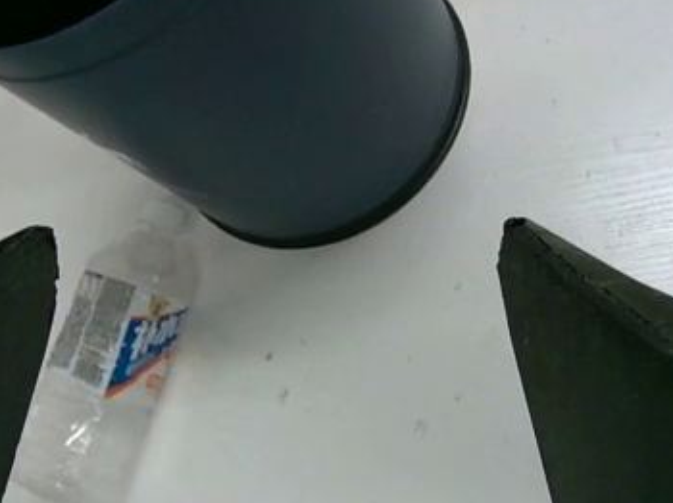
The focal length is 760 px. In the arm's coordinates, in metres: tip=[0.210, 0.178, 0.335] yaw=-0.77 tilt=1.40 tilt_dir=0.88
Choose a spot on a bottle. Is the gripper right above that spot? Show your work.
Bottle: at (104, 371)
Going straight down, the gripper lands at: (559, 435)
Error right in the picture: about -0.252 m
Error up in the picture: about 0.048 m
Picture right, in the arm's axes = (cos(yaw), sin(yaw)) = (cos(-0.77), sin(-0.77)) = (0.718, -0.696)
Picture up, in the arm's axes = (-sin(yaw), cos(yaw)) = (0.696, 0.718)
Move = error right * picture right + error up * picture up = -0.252 * (0.718, -0.696) + 0.048 * (0.696, 0.718) = (-0.148, 0.210) m
Target = tip + move = (0.210, 0.178) + (-0.148, 0.210) = (0.062, 0.388) m
Length of the move = sqrt((-0.148)^2 + 0.210^2) = 0.257 m
Lined up (within 0.02 m)? 0.257 >= 0.02, so no
